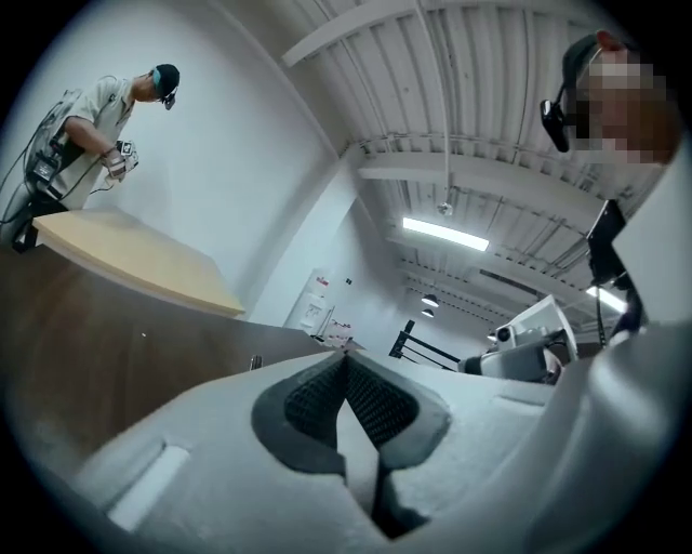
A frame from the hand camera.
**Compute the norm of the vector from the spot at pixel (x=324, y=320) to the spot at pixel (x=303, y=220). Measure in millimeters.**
2008

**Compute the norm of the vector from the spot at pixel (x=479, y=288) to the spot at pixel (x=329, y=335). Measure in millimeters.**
4015

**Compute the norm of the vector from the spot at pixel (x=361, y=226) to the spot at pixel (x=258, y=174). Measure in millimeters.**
2005

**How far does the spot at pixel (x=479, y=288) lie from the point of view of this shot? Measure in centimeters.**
362.1

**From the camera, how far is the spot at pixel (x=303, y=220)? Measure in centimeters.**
170.7

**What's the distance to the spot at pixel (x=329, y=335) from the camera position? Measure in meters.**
3.076

